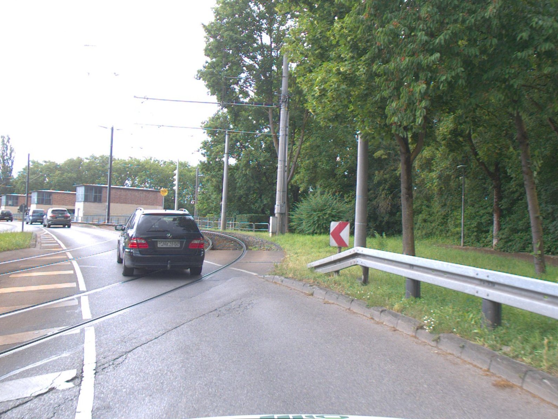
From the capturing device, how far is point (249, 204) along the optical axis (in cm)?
5525

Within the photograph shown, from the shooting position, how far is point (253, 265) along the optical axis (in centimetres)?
1525

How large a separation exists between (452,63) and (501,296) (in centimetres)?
472

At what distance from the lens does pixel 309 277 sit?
11383mm

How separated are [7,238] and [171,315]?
14793mm

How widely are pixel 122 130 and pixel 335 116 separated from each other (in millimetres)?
45623

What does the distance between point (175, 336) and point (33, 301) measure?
11.8 feet

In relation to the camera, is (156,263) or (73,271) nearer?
(156,263)

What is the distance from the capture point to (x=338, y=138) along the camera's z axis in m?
37.9

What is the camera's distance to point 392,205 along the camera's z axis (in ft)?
122

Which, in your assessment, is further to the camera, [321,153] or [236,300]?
[321,153]

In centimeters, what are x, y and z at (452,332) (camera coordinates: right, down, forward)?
(191, 129, 623)

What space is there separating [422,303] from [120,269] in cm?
862

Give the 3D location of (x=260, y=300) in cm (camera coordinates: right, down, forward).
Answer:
(-31, 145, 947)

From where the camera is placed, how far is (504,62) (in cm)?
972

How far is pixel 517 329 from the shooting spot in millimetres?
5869

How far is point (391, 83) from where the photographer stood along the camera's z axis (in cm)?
1012

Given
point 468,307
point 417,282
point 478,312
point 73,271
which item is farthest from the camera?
point 73,271

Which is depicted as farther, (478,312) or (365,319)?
(365,319)

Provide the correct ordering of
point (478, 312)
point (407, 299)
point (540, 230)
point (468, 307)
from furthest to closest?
point (540, 230)
point (407, 299)
point (468, 307)
point (478, 312)

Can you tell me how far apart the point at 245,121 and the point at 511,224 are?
2043 centimetres

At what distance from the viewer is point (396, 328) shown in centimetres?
715

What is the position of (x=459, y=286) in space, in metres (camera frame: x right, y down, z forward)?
(2.16, 0.88, 6.76)
